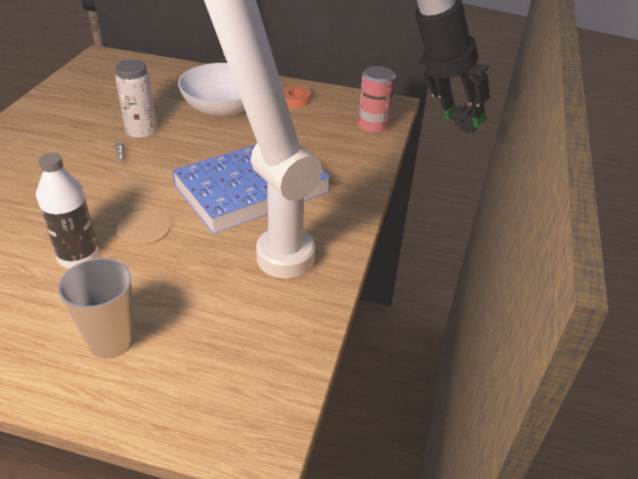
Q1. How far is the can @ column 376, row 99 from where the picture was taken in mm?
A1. 1231mm

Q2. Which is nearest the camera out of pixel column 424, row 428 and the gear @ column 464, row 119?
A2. The gear @ column 464, row 119

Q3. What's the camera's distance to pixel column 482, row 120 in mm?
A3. 1042mm

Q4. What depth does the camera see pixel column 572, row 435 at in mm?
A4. 1628mm

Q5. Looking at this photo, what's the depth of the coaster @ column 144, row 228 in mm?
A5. 1026mm

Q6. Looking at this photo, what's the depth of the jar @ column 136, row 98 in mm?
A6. 1174mm

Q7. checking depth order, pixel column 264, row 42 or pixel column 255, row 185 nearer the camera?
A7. Pixel column 264, row 42

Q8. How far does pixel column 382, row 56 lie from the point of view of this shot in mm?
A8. 1436mm

